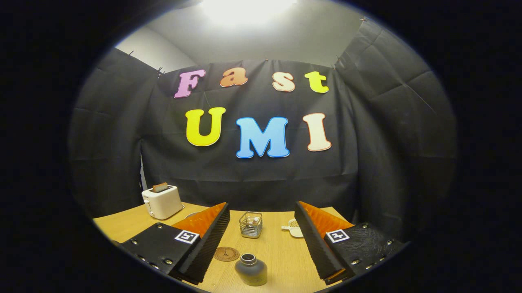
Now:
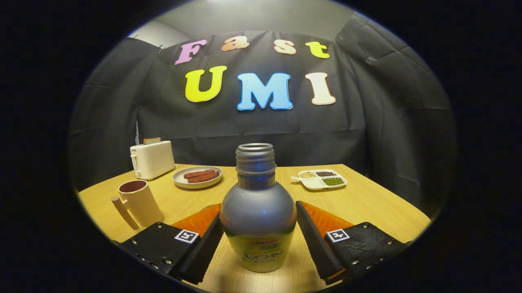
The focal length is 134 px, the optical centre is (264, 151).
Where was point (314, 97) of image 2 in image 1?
[310, 143]
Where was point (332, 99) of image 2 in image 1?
[328, 144]
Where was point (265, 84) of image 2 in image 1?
[263, 131]
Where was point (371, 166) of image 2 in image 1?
[361, 205]
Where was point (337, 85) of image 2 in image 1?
[334, 127]
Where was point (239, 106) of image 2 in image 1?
[238, 154]
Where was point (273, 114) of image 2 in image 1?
[270, 162]
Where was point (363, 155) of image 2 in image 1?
[353, 197]
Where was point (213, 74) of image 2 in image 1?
[212, 117]
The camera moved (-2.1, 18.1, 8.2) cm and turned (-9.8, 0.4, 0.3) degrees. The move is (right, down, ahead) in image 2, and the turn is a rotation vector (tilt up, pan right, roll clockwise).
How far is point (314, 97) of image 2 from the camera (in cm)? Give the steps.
Same point in image 1: (310, 143)
Lens distortion: too large to triangulate
Depth by eye ≈ 72.1 cm
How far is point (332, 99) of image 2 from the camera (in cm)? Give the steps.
Same point in image 1: (328, 144)
Lens distortion: too large to triangulate
Depth by eye ≈ 71.6 cm
